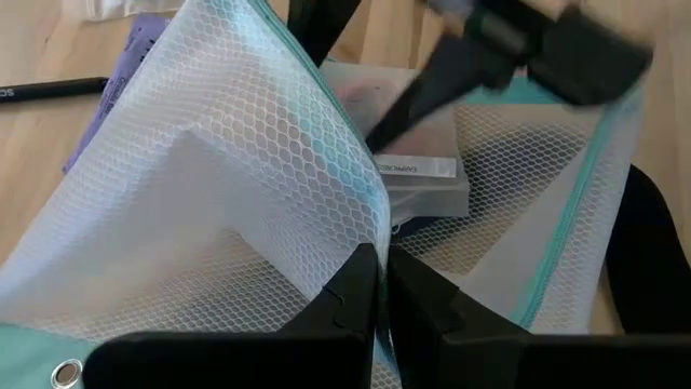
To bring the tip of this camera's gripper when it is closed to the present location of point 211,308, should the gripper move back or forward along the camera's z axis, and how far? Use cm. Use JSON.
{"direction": "forward", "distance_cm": 8.9}

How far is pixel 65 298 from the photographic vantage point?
0.629ft

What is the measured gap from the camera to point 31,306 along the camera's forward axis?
19.0cm

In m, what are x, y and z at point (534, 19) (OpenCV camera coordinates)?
(0.071, -0.068, 0.132)

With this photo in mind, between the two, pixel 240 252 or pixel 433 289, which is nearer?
pixel 433 289

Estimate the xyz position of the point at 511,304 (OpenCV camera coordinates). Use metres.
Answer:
(0.099, 0.065, 0.212)

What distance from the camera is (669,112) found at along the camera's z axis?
11.18 inches

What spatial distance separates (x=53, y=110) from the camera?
0.765 feet

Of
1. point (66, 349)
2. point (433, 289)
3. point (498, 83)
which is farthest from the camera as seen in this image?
point (66, 349)

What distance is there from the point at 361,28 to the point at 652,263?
0.265m

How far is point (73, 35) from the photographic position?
247 mm

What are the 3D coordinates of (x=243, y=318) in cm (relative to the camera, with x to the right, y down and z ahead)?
(-5.9, 6.8, 19.7)

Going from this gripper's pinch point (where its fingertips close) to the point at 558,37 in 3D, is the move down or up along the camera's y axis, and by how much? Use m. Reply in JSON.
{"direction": "up", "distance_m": 0.077}

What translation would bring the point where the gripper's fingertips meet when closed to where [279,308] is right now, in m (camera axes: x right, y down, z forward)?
(-0.049, 0.044, 0.088)

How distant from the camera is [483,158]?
0.807ft

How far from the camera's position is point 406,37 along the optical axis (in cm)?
27.8

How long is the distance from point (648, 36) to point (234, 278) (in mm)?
391

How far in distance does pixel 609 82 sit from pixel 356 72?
0.564ft

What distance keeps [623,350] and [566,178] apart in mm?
241

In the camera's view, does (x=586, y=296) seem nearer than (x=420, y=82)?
No

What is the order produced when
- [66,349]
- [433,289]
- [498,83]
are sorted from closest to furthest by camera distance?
[433,289], [498,83], [66,349]

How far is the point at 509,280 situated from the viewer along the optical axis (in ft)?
0.712

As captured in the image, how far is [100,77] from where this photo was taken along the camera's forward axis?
0.786 feet

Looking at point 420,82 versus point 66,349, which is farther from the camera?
point 66,349

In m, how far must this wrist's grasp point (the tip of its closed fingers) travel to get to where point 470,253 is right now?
0.134

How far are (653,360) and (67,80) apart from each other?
0.318 metres

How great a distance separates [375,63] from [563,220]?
174mm
